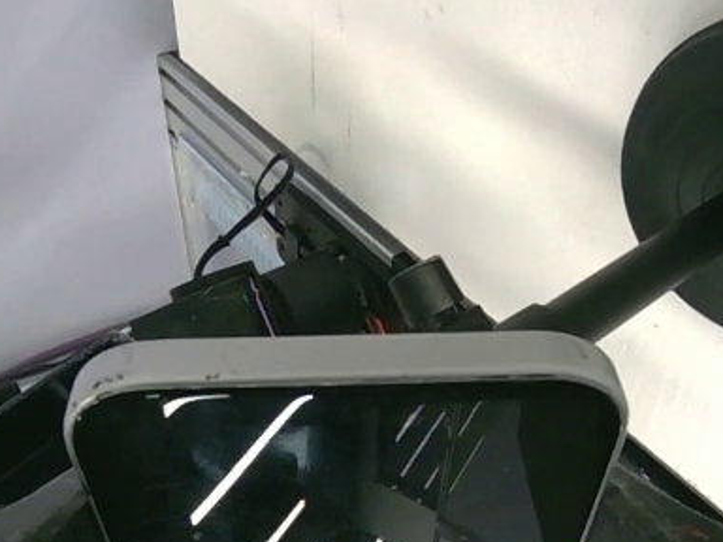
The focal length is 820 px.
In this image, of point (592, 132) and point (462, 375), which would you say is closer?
point (462, 375)

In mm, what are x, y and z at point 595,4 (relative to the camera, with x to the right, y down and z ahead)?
(89, -101, 319)

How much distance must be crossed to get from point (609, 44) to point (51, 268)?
622 mm

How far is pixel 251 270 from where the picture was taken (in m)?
0.516

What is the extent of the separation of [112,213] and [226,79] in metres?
0.236

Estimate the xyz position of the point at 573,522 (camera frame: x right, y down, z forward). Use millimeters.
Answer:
(31, 36, 115)

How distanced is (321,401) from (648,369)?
0.289 m

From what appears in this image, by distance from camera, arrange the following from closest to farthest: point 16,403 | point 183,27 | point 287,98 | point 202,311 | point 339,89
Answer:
point 16,403 < point 202,311 < point 339,89 < point 287,98 < point 183,27

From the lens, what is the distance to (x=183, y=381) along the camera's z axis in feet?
0.330

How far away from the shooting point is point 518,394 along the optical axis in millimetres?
102

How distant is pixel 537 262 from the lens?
397mm

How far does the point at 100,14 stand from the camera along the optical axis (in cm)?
69.1

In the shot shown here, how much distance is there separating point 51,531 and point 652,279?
0.592ft

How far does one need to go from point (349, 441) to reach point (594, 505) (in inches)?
1.47

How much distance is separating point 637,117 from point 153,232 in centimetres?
62.2

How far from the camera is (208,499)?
4.37 inches

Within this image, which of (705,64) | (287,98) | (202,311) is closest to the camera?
(705,64)

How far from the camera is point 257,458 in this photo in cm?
10.7

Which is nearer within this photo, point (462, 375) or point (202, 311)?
point (462, 375)

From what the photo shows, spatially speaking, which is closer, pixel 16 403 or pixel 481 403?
pixel 481 403

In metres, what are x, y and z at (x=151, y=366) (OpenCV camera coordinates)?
(-0.027, 0.012, 0.103)

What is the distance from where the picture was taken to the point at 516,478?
0.360 ft

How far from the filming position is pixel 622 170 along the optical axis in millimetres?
314
